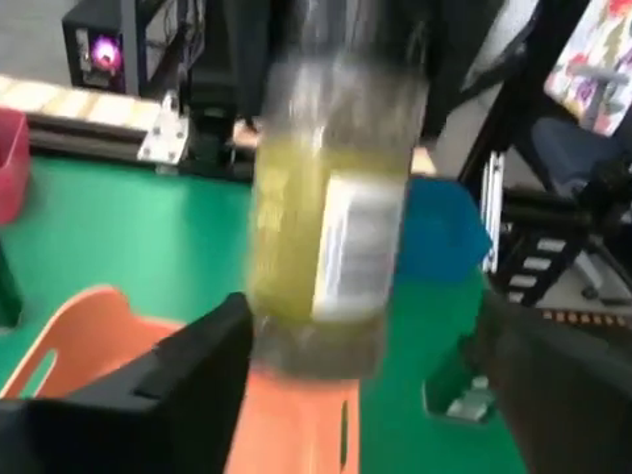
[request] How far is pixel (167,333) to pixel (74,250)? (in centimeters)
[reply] They're about 17.7 centimeters apart.
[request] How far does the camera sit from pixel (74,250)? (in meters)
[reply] Somewhere near 0.432 meters.
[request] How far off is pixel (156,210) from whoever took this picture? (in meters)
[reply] Around 0.502 meters.
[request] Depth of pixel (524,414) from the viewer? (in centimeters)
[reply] Close to 8.2 centimeters.
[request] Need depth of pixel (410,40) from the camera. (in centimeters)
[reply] 9.5 centimeters, roughly.
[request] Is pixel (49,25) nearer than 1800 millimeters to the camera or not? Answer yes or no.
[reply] no
